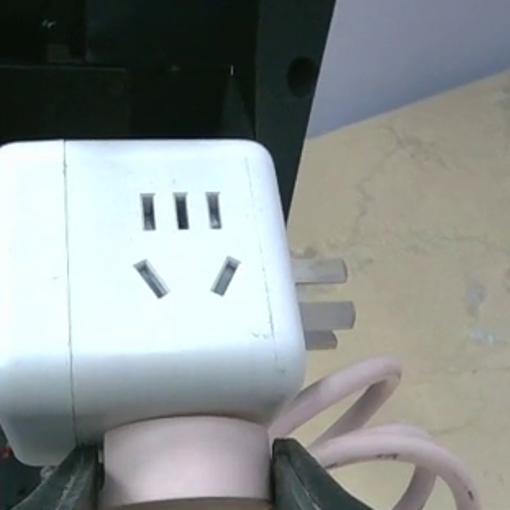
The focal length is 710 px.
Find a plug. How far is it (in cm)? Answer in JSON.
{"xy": [141, 307], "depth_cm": 12.7}
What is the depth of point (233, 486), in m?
0.128
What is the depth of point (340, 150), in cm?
68.3
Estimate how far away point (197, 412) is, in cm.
13.0
